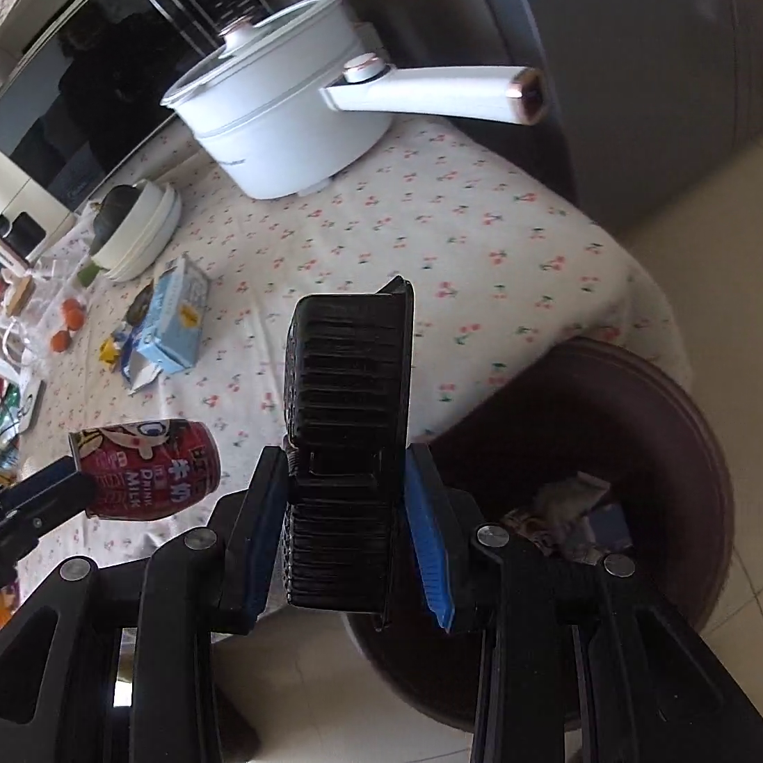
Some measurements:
(1) To end up at the dark brown bin at pixel column 622, row 416, should the black four-cell plastic tray at pixel column 348, row 416 be nudged left or right?
Solution: Right.
(2) quick depth q: does the black four-cell plastic tray at pixel column 348, row 416 need to go farther from the cam or closer to the cam to get to the dark brown bin at pixel column 622, row 416?
Solution: Farther.
(3) Is the black four-cell plastic tray at pixel column 348, row 416 too wide for a 0.05 meters grip? (Y/N)
Solution: N.
